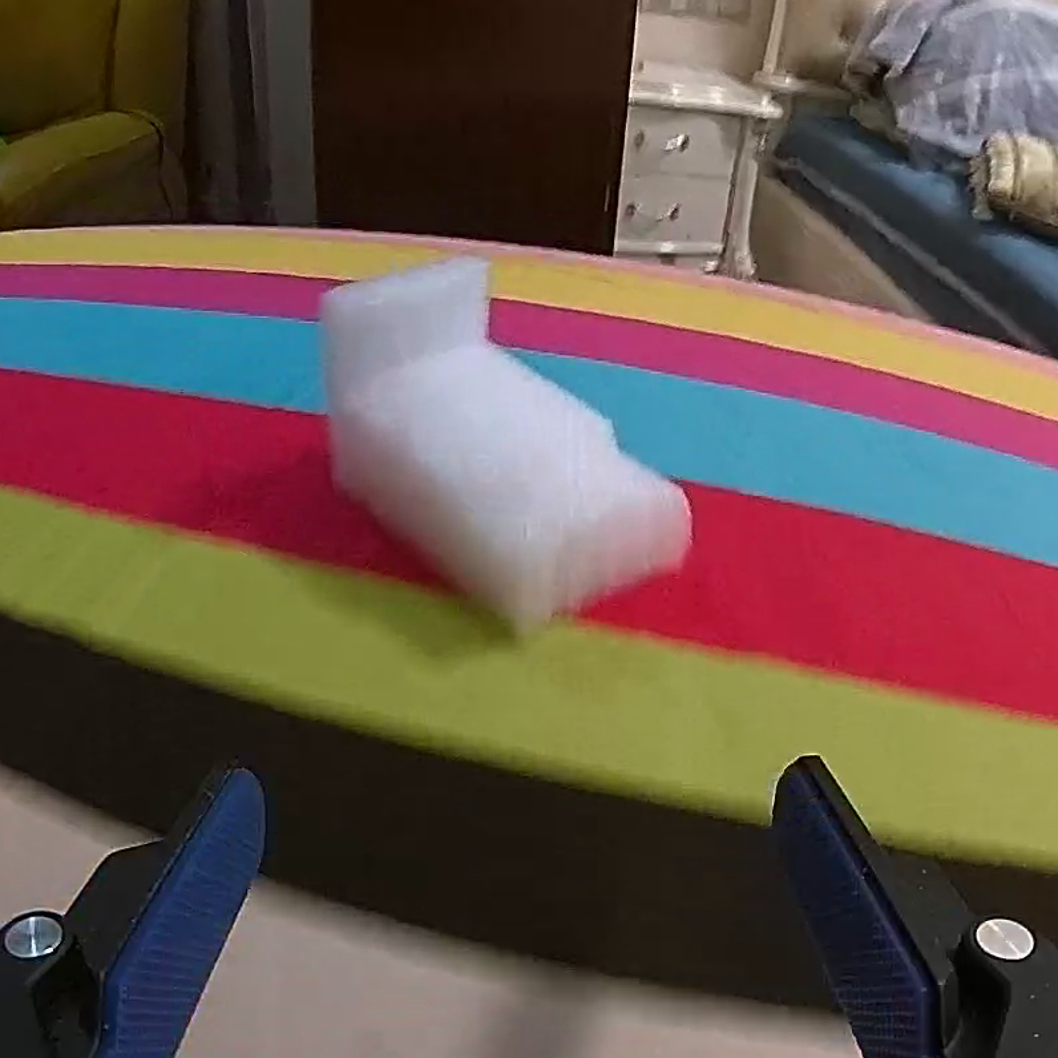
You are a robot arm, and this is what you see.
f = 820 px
What size is the white foam block seen at (x=497, y=468) along its longest edge (mm)? Leave out the unit. Answer: 103
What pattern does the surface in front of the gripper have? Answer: It has wide multicoloured stripes.
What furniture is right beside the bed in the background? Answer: A white nightstand with drawers is next to the bed.
The white foam block seen at (x=497, y=468) — depth (mm)? Leave out the unit. Answer: 193
Would a 30 mm slot accommodate the white foam block seen at (x=497, y=468) widthwise? Write 1 for yes and 0 for no. Answer: 0
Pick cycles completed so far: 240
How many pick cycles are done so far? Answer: 240 pick cycles are done so far.
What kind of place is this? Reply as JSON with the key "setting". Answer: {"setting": "bedroom"}
